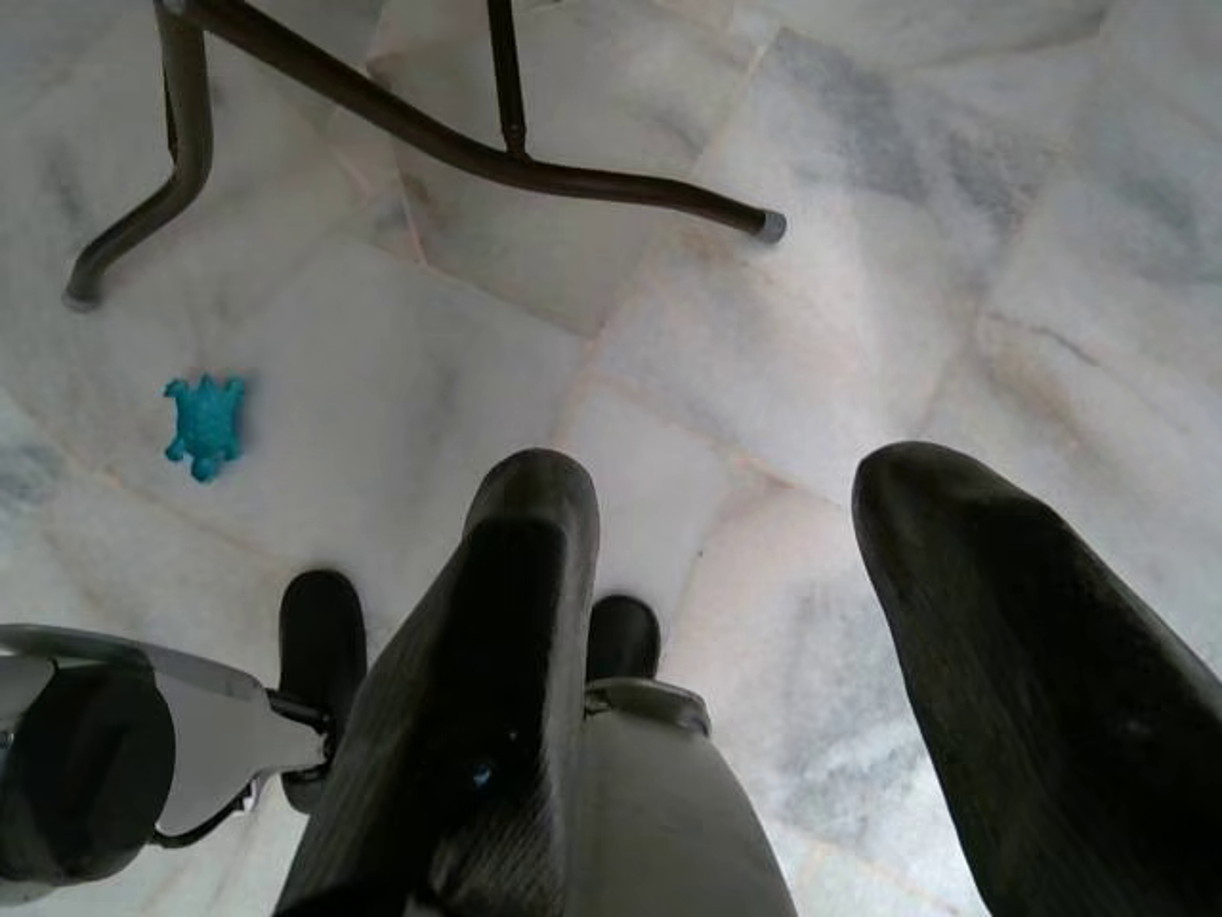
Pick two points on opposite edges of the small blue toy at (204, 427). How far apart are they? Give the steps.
True size ≈ 9.1 cm
Endpoints: (204, 375), (204, 482)
Apparent size = 482 − 375 = 107 px
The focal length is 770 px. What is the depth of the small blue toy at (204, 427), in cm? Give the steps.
Distance from the camera = focal length × true size ÷ apparent size = 770 × 9.1 ÷ 107 = 65.5 cm
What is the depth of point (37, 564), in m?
0.660
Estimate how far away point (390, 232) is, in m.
0.677
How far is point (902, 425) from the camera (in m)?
0.644
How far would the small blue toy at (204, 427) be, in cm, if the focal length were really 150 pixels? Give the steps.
Distance from the camera = focal length × true size ÷ apparent size = 150 × 9.1 ÷ 107 = 12.8 cm
